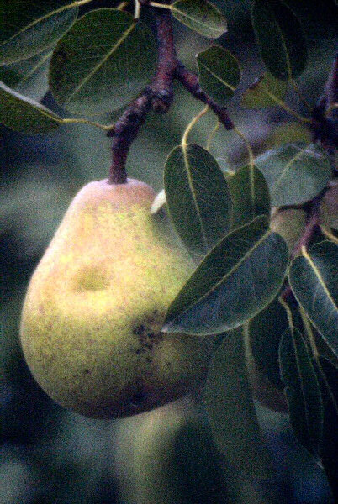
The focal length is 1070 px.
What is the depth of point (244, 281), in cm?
39.2
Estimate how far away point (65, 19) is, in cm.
39.4
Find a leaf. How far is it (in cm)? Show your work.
Pixel: (235, 408)
Endpoints: (224, 336), (251, 475)
Span in the image = √((251 − 224)² + (475 − 336)²) = 142 px
Real span ≈ 5.7 cm
Distance from the camera = focal length × real span ÷ span in the image = 1070 × 5.7 ÷ 142 = 43.0 cm
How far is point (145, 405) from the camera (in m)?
0.416
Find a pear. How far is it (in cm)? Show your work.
Pixel: (111, 308)
Endpoints: (108, 181), (111, 417)
Span in the image = √((111 − 108)² + (417 − 181)²) = 236 px
Real span ≈ 9.1 cm
Distance from the camera = focal length × real span ÷ span in the image = 1070 × 9.1 ÷ 236 = 41.3 cm
